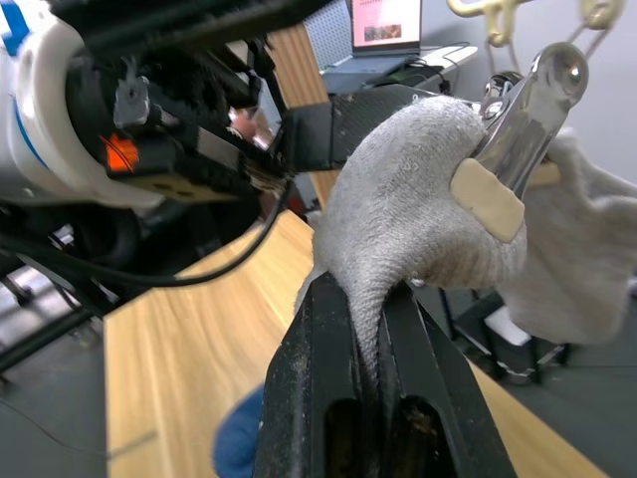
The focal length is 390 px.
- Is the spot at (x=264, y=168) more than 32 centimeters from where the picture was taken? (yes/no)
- no
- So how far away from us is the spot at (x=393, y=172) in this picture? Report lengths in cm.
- about 7.6 centimeters
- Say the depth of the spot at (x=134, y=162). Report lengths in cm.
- about 10.9 centimeters
